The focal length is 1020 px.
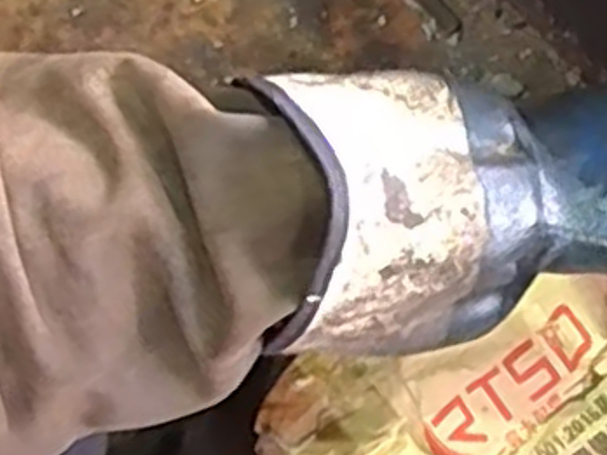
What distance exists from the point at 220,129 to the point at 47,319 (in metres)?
0.083

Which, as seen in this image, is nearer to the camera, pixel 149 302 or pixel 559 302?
pixel 149 302

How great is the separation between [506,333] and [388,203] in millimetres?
526

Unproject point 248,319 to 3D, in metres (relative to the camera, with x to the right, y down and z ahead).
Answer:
(-0.017, 0.029, 0.326)

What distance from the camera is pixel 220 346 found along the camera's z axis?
1.092 feet

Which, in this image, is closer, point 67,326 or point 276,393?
point 67,326

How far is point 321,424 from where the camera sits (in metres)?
0.757

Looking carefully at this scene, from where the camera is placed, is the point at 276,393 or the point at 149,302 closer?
the point at 149,302

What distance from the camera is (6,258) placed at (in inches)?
12.40

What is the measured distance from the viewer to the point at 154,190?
1.071 feet

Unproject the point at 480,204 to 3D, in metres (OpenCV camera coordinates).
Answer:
(0.056, -0.007, 0.321)

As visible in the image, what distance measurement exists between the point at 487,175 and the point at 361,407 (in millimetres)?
469

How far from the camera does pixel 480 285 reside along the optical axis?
1.134ft

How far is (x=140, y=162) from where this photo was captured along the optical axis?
32.9cm

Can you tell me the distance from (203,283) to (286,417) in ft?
1.430

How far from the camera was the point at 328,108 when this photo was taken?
0.326 metres

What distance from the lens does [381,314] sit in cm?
33.5

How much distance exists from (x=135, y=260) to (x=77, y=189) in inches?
1.20

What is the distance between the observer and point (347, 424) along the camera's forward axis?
30.01 inches

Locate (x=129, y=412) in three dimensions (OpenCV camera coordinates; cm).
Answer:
(-6.3, 6.7, 37.3)

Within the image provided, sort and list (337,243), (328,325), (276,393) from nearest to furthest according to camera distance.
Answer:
(337,243) < (328,325) < (276,393)

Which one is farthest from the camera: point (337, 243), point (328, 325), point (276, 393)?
point (276, 393)
